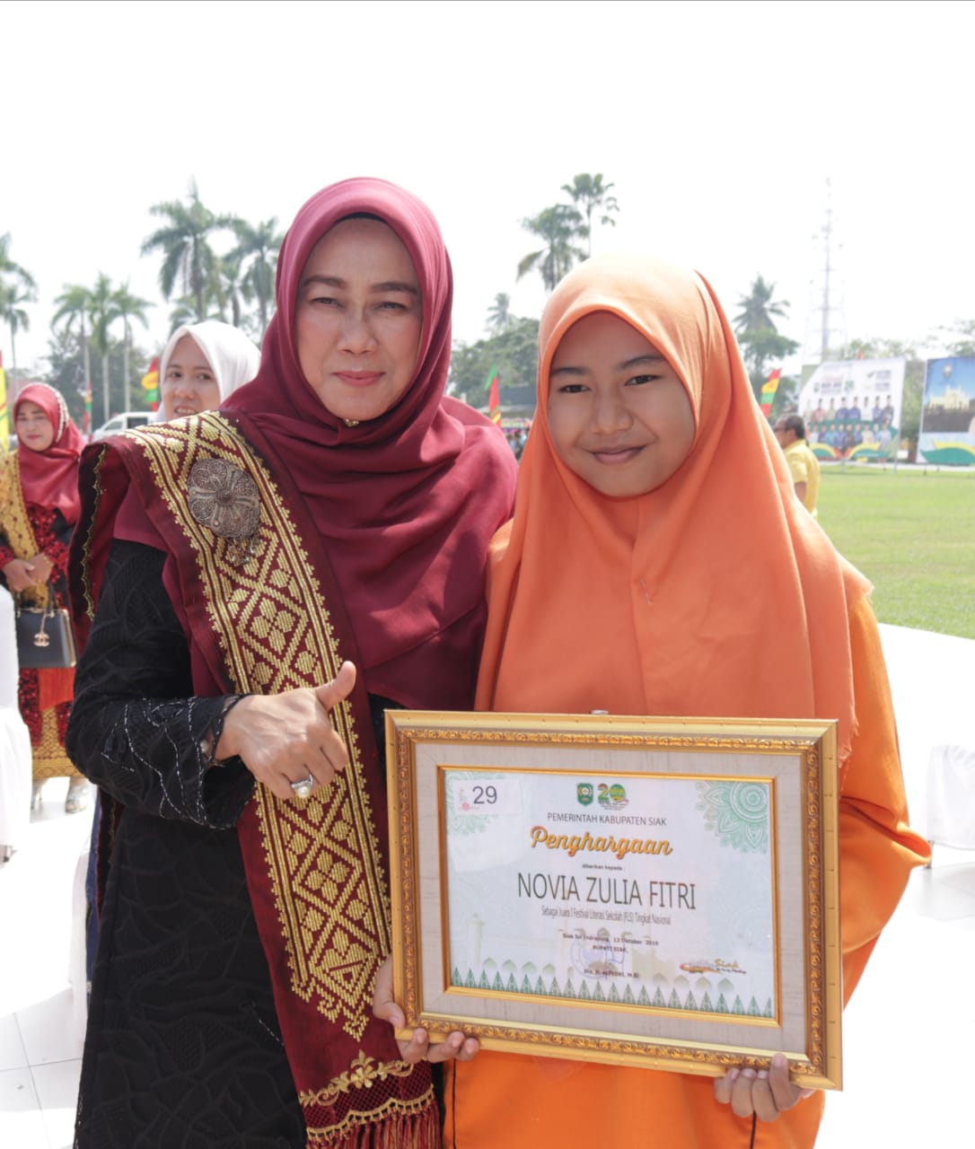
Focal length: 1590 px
Tell me how far into the scene the framed certificate sits, measured from the camera. (in m) Just the number.
Answer:
1.56
Depth to the maroon hijab at (393, 472), please. (in m) Just the number.
Answer:
1.85
Can you tell me whether the black handbag or the orange hijab at (667, 548) is closer to the camera?
Answer:
orange hijab
